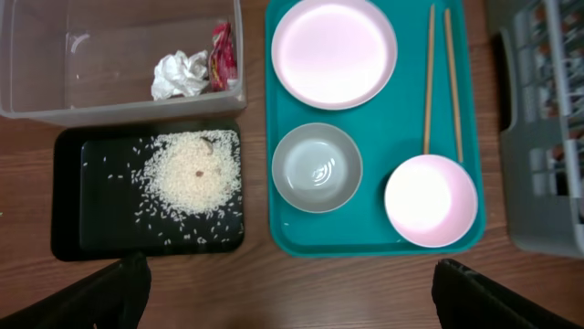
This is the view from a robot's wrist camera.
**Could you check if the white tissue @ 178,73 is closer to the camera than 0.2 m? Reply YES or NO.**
NO.

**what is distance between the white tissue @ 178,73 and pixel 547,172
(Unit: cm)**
Approx. 49.9 cm.

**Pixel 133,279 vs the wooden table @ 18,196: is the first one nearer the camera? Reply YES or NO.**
YES.

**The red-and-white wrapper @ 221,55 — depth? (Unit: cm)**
Approx. 43.7 cm.

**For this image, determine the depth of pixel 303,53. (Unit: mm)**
Approx. 453 mm.

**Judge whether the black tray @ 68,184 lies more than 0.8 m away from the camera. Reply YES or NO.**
NO.

